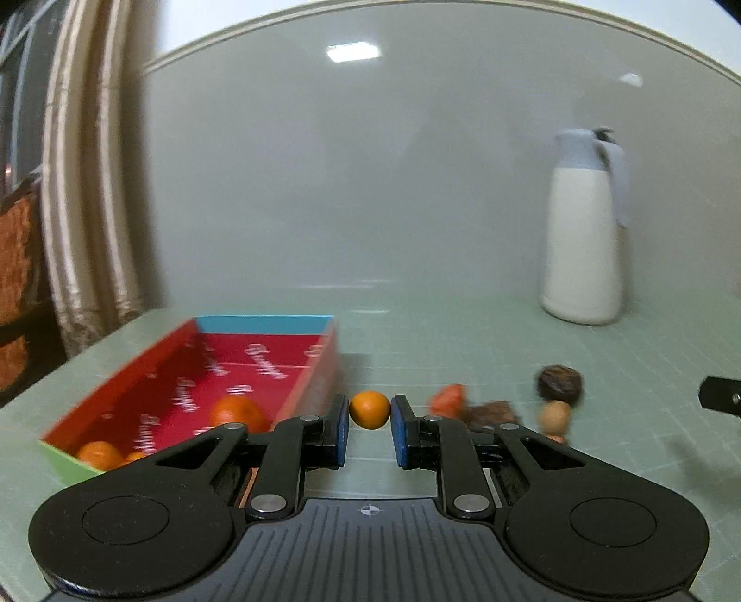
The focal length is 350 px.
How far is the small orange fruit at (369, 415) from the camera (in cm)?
14.4
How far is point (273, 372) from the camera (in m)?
0.355
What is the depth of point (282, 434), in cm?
8.9
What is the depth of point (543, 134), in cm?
45.4
